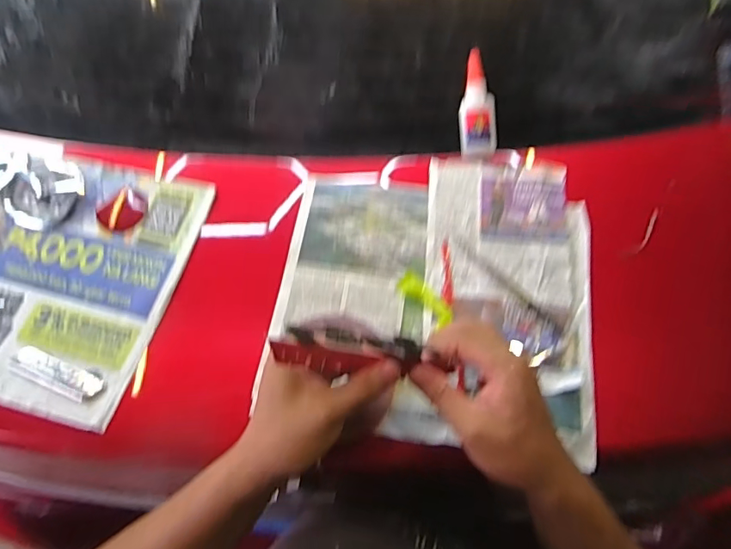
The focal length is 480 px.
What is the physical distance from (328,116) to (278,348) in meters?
0.345

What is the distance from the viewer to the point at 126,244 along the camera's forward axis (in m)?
0.547

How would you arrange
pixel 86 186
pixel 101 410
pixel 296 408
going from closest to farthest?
pixel 296 408, pixel 101 410, pixel 86 186

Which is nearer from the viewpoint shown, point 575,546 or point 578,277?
point 575,546

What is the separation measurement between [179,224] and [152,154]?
0.372 ft

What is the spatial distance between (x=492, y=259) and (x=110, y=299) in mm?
416

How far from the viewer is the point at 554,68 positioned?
0.588m

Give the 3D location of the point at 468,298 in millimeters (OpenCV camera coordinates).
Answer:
(107, 25, 497)

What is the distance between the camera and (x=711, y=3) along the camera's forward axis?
0.598 meters

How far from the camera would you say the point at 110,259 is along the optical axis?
1.780 ft

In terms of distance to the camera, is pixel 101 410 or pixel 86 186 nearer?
pixel 101 410

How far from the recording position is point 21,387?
48.7 cm

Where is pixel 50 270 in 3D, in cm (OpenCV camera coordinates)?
(-36.0, -0.4, 54.7)

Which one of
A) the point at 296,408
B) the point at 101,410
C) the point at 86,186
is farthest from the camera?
the point at 86,186

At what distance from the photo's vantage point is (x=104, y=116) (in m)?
0.616

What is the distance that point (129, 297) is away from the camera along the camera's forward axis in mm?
521

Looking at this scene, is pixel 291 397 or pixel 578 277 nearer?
pixel 291 397

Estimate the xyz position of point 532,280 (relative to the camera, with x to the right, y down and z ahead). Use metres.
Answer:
(0.177, 0.006, 0.507)

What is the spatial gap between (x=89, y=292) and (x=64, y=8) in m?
0.386

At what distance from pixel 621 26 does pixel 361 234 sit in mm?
414

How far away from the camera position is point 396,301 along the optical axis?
0.503 meters

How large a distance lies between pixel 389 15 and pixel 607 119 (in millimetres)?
297

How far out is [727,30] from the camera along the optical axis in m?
0.598
